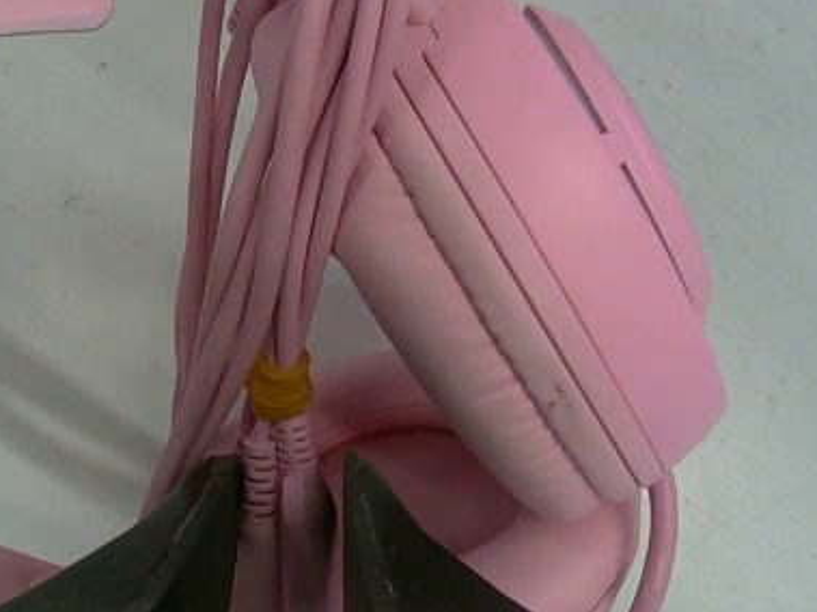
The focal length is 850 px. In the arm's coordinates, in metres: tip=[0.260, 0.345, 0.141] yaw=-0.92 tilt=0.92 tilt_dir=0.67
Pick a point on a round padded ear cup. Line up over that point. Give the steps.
Round padded ear cup: at (539, 266)
Spot straight below the gripper: (288, 479)
Error right in the image ≈ 0.040 m
Error up in the image ≈ 0.035 m
Image right, in the arm's axes = (cos(yaw), sin(yaw)) = (cos(-0.92), sin(-0.92)) = (0.606, -0.796)
Image up, in the arm's axes = (-sin(yaw), cos(yaw)) = (0.796, 0.606)
Move = error right · image right + error up · image up = 0.040 · (0.606, -0.796) + 0.035 · (0.796, 0.606) = (0.052, -0.011) m
Goal = tip + move = (0.260, 0.345) + (0.052, -0.011) = (0.312, 0.334) m
Distance to move = √(0.052² + (-0.011)²) = 0.053 m
Lined up before the move (within 0.02 m)? 0.053 ≥ 0.02, so no
